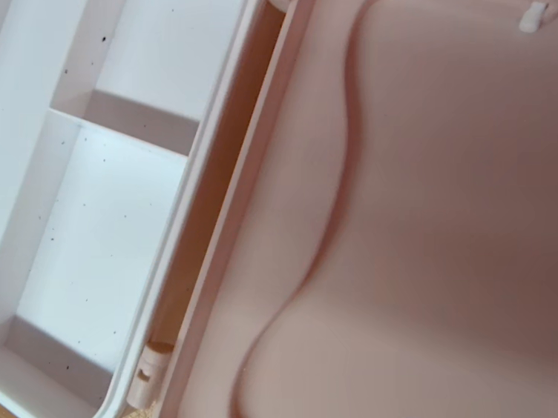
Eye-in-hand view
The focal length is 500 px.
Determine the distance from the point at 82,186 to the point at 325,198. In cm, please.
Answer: Around 10.9 centimetres, point to point.
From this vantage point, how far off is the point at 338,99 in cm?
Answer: Close to 19.2 centimetres.
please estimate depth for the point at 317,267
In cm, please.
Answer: 19.2 centimetres from the camera.
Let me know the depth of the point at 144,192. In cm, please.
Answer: That's 20.9 centimetres.
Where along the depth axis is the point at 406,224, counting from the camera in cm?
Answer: Depth: 18.9 centimetres.
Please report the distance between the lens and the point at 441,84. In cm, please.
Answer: About 19.0 centimetres.
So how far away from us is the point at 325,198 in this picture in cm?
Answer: Its depth is about 19.1 centimetres.
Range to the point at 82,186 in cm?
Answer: Maybe 21.7 centimetres.
